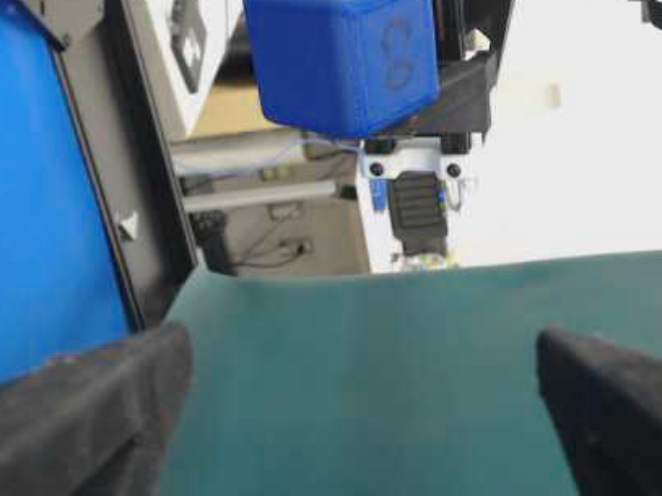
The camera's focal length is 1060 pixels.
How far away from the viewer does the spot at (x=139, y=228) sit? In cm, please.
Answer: I'd estimate 92.3 cm.
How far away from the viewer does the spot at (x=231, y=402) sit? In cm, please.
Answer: I'd estimate 84.4 cm.
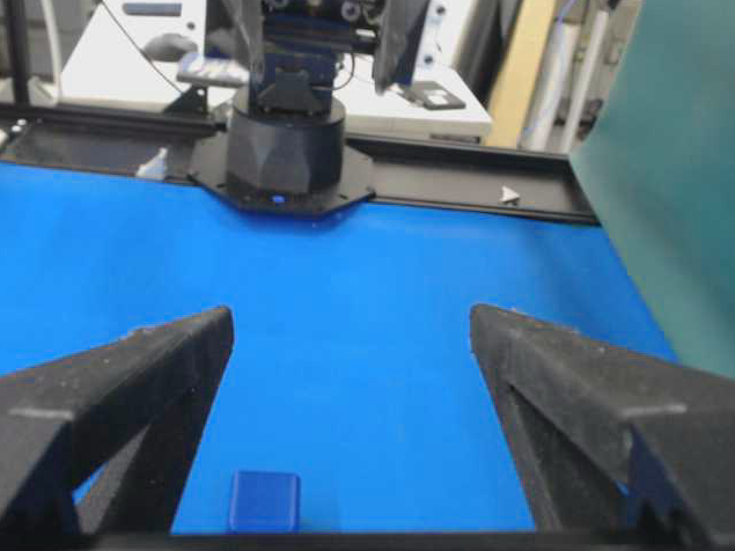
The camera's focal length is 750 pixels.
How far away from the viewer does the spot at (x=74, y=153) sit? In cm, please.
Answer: I'd estimate 82.8 cm.
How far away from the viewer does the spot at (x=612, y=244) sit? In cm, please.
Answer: I'd estimate 83.1 cm.
